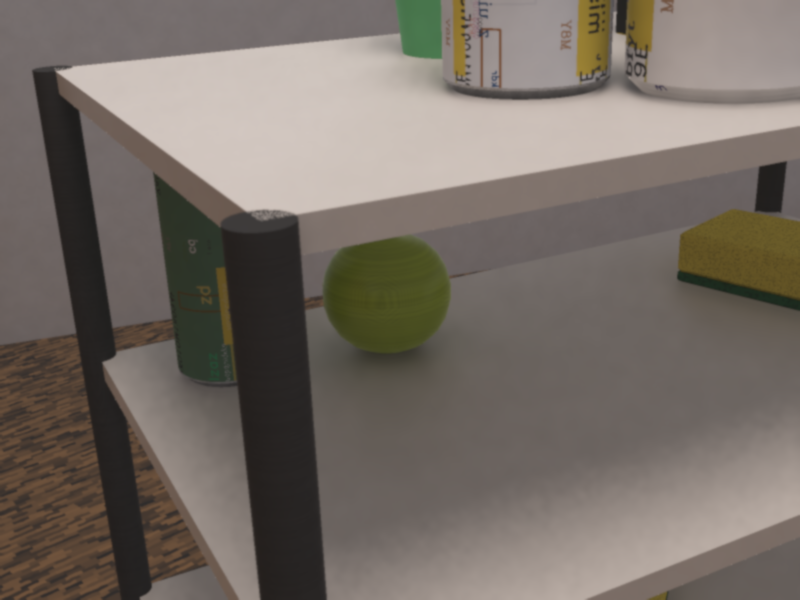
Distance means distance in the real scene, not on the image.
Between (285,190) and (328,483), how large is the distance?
0.183 metres

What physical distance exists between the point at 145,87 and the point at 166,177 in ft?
0.406

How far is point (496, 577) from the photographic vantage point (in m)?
0.359

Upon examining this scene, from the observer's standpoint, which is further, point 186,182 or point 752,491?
point 752,491

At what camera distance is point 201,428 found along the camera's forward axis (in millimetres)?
468

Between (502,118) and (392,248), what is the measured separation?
0.172 m

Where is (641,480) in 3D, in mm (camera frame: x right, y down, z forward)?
(99, 74, 414)

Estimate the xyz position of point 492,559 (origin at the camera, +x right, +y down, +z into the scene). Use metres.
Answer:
(0.034, 0.095, 0.369)

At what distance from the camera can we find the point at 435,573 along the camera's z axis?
1.189 feet

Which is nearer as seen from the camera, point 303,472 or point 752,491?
point 303,472

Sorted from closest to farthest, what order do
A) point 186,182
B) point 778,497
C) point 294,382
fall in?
point 294,382 < point 186,182 < point 778,497

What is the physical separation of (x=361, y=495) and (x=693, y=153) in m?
0.194

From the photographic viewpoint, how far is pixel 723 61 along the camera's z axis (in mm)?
347

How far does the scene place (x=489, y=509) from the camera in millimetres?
399

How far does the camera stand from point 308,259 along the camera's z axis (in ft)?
14.006

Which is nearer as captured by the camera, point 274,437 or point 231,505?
point 274,437

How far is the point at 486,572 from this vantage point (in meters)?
0.362

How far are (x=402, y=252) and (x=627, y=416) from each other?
0.450 feet

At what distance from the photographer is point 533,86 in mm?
370

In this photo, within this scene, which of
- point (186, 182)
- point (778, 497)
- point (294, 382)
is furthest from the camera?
point (778, 497)

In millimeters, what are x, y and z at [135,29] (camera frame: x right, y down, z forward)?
(-977, -999, 3732)

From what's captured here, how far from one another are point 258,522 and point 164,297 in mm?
3960

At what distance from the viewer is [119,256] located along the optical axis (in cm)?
400.3
